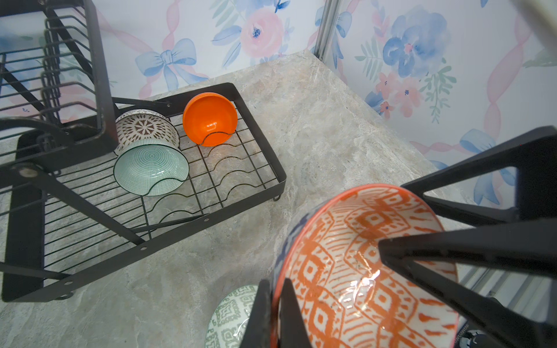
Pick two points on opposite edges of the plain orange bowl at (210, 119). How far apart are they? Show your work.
Actual size ≈ 11.1 cm
Edge pixels: (182, 119), (237, 119)
Size in pixels = 237 − 182 = 55 px
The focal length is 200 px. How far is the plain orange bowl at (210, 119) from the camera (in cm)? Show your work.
Depth = focal length × actual size ÷ size in pixels = 200 × 11.1 ÷ 55 = 40.4 cm
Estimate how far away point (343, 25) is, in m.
0.613
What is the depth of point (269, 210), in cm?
39.8
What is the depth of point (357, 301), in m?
0.143
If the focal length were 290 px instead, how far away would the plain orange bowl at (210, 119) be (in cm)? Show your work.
Depth = focal length × actual size ÷ size in pixels = 290 × 11.1 ÷ 55 = 58.5 cm
